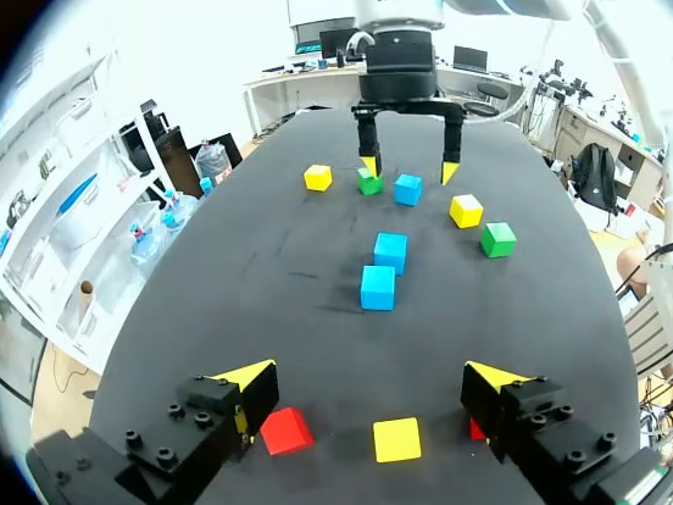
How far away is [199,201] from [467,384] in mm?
1464

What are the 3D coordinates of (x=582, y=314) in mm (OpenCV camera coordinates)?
(277, 65, 185)

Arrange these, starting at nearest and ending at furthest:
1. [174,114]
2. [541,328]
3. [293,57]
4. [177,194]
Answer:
[541,328] → [177,194] → [174,114] → [293,57]

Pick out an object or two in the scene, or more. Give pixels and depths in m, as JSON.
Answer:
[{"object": "yellow cube", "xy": [398, 438], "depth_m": 0.135}, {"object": "red cube", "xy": [285, 432], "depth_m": 0.148}]

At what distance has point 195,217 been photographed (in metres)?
0.408

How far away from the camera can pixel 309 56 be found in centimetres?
225.4

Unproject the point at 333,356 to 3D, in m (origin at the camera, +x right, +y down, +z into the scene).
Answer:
(-0.004, 0.092, 0.214)

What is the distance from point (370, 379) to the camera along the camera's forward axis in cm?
19.5

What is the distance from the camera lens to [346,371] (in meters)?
0.203

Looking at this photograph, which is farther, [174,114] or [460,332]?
[174,114]

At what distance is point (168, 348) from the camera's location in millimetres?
239

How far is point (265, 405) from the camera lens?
92mm

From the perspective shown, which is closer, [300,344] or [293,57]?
[300,344]

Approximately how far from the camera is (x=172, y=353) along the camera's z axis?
0.233 meters

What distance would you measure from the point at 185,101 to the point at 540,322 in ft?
8.880

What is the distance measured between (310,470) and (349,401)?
69mm

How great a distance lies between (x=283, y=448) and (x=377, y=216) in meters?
0.283

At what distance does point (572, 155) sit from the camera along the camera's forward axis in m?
1.185
